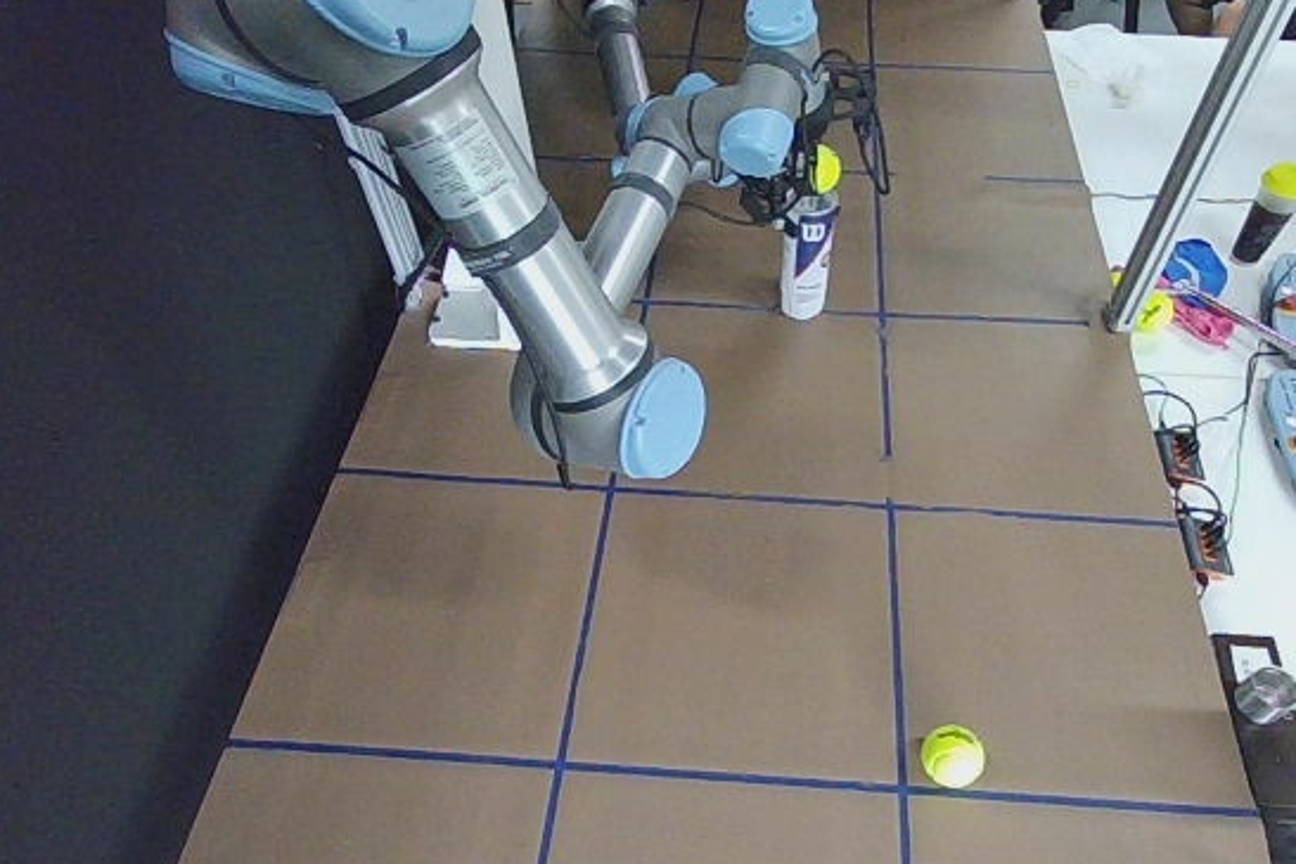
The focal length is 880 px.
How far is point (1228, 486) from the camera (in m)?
1.381
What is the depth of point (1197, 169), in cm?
118.3
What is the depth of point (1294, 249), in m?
1.733
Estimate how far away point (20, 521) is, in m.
0.803
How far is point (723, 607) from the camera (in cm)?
114.4
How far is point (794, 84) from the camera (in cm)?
96.9
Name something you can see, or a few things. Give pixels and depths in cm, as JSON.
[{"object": "far yellow tennis ball", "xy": [953, 756], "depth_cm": 97.1}, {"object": "small metal cup", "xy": [1264, 694], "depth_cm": 108.5}, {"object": "blue cloth", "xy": [1195, 261], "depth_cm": 168.6}, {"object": "orange black power strip", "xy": [1207, 545], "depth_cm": 128.0}, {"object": "cup with yellow lid", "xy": [1282, 185], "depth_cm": 155.7}, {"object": "white crumpled tissue", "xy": [1124, 81], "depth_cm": 203.7}]
